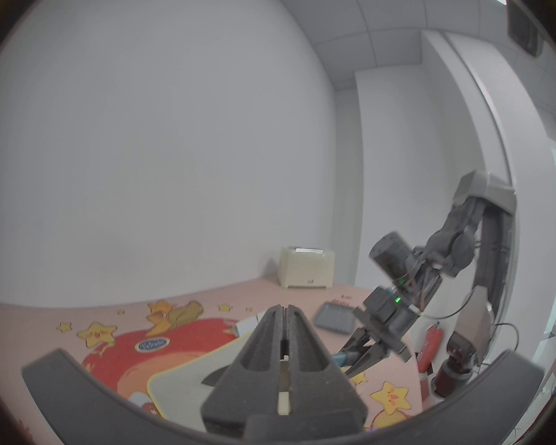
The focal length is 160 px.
The distance from the camera to point (x=407, y=106) is 1.04 m.
The distance from the camera to point (x=416, y=196) is 1.02 m.
The distance from the camera to point (x=382, y=178) is 1.17 m.
The distance from the camera to point (x=170, y=183) is 0.39 m.
The distance from the camera to point (x=364, y=334) is 0.19 m.
The distance from the camera to point (x=188, y=194) is 0.44 m.
The camera sees point (x=347, y=347) at a depth of 0.19 m.
From point (x=188, y=194) to point (x=170, y=183) it is 0.07 m.
